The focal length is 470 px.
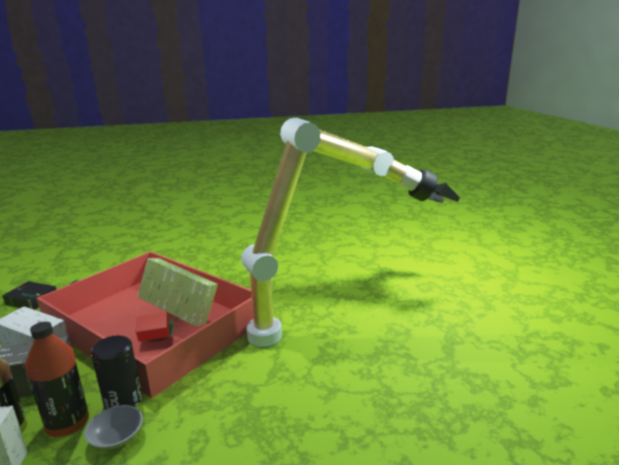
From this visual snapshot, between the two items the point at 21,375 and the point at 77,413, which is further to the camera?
the point at 21,375

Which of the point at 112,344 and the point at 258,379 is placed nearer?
the point at 112,344

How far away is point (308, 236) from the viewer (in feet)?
5.006

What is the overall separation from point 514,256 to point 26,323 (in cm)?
124.6

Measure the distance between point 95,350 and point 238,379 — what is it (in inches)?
10.29

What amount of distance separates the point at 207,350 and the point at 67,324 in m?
0.310

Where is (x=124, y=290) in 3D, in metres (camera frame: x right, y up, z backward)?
(-0.479, -0.151, -1.212)

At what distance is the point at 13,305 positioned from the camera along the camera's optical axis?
1152 millimetres

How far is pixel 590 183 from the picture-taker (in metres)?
1.999

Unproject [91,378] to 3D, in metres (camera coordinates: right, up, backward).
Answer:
(-0.421, -0.281, -0.903)

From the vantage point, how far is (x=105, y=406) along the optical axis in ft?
2.666

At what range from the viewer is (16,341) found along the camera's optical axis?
944mm

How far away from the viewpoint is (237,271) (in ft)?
4.294

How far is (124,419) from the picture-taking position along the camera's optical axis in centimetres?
79.1

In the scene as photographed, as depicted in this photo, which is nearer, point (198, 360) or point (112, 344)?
point (112, 344)

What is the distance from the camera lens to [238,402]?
2.737ft

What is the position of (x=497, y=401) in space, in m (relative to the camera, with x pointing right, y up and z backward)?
(0.330, -0.297, -0.824)

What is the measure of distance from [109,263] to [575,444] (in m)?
1.215

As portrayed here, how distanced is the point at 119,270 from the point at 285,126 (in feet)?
2.002

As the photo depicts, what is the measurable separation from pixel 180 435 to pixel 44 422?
0.727 feet

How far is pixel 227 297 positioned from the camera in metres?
1.112
